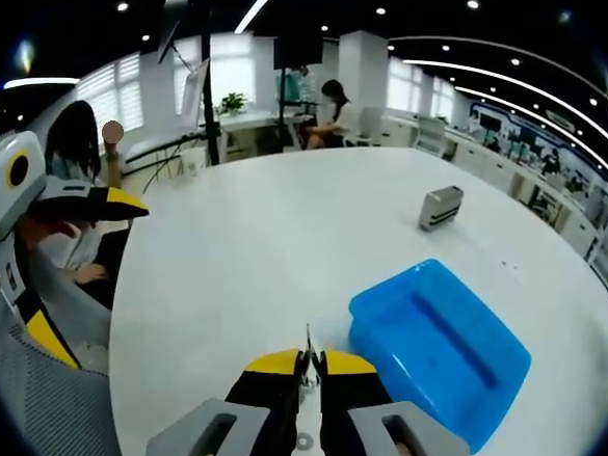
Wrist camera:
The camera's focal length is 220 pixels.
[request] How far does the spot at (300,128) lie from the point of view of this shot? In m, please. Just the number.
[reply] 2.114
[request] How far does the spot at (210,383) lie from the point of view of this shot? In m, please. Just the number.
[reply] 0.146
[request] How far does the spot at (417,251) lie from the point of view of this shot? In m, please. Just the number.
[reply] 0.302
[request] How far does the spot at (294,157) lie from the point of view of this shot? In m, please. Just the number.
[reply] 0.674
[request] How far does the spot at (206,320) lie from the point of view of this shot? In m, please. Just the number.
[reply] 0.202
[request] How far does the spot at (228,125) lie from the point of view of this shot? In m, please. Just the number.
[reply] 1.759
